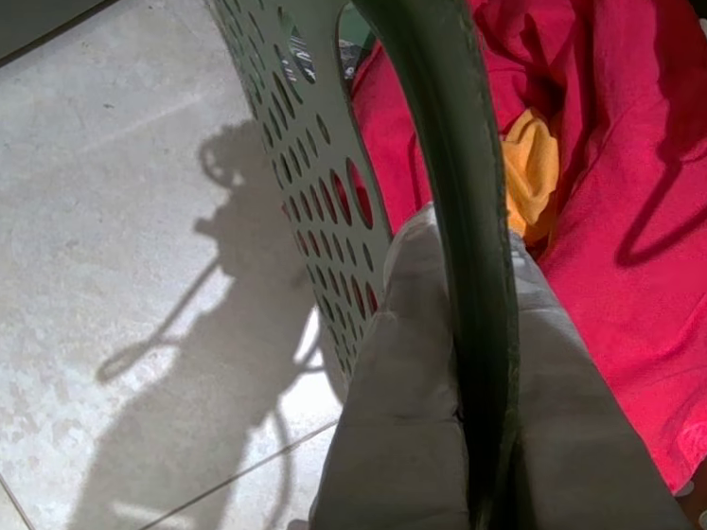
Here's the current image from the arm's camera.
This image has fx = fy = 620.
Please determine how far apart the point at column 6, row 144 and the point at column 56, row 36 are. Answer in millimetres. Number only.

110

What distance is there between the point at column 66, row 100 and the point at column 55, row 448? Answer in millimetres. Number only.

322

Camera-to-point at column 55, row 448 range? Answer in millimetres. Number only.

585

